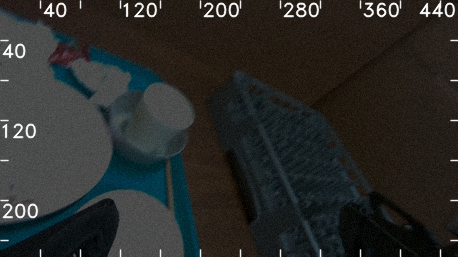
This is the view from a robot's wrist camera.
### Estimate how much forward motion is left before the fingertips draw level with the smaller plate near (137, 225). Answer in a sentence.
Projected onto the approach axis, the distance from the fingertips to the smaller plate near (137, 225) comes to 4.6 in.

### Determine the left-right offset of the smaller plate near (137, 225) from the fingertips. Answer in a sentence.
Relative to the jaws, the side-to-side position of the smaller plate near (137, 225) is 4.1 in to the left.

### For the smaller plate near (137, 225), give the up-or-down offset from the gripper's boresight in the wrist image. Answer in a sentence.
In end-effector coordinates, the vertical delta from the gripper's pointing axis to the smaller plate near (137, 225) is 5.5 in down.

